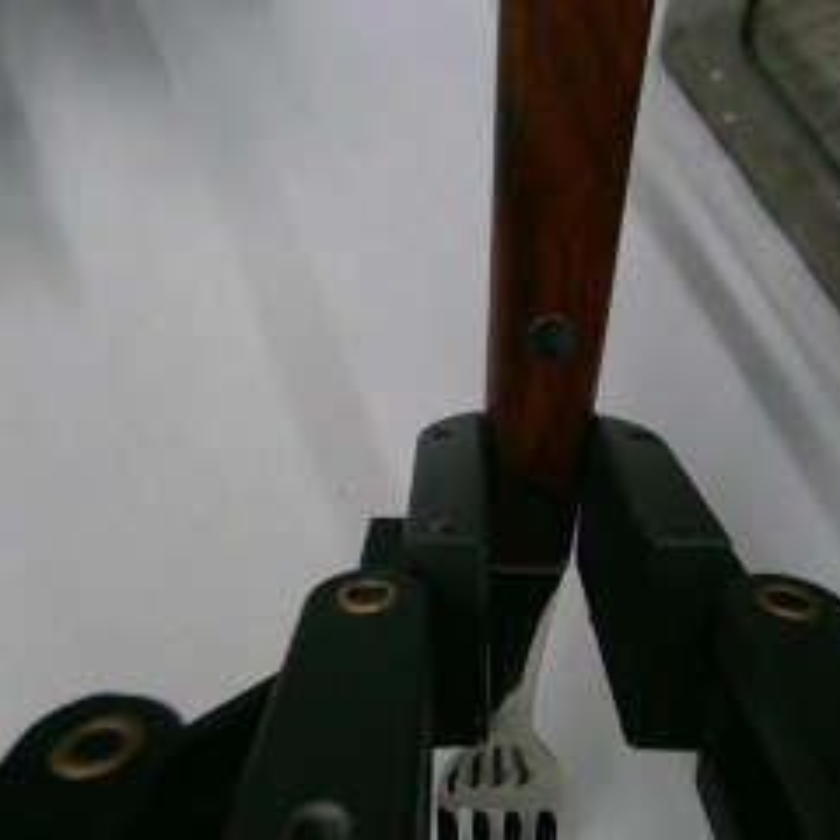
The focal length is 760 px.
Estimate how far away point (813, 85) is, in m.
0.16
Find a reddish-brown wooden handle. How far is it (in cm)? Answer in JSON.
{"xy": [575, 43], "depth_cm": 7.2}
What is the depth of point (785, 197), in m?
0.19
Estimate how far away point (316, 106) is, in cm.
21.9
